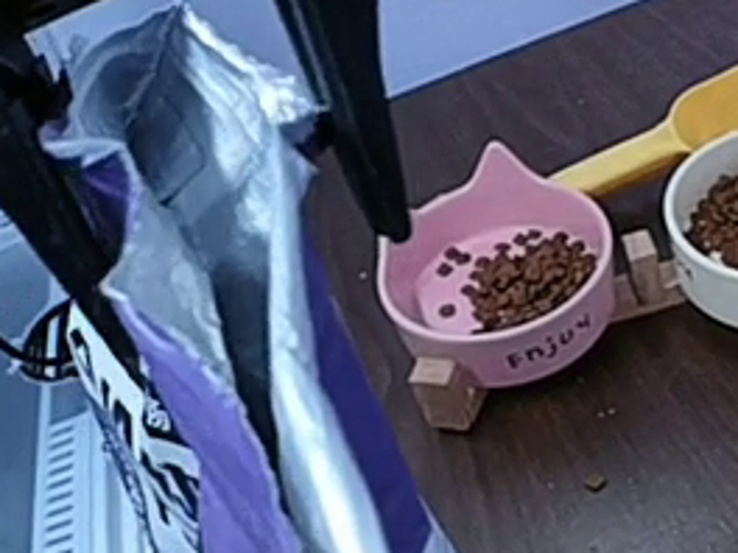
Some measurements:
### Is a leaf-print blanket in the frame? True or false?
false

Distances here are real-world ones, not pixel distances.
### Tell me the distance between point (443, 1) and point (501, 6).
54 mm

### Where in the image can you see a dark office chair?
not in frame

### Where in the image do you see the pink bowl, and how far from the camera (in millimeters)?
(529, 275), 508 mm

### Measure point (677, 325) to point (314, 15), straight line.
384 mm

